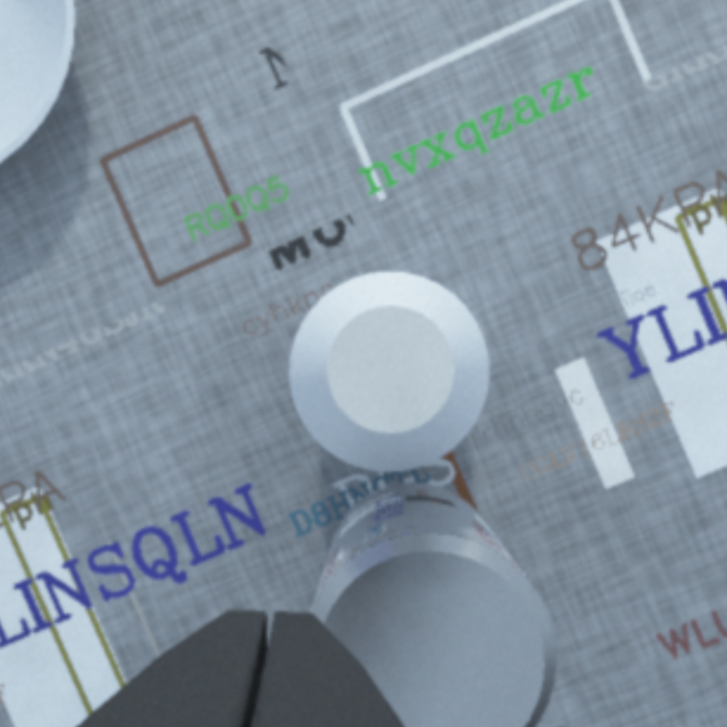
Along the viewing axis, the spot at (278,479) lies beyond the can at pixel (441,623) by 4.9 in.
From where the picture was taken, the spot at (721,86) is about 13.2 in away.
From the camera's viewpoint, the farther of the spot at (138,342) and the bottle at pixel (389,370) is the spot at (138,342).
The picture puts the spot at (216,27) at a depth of 13.3 in.
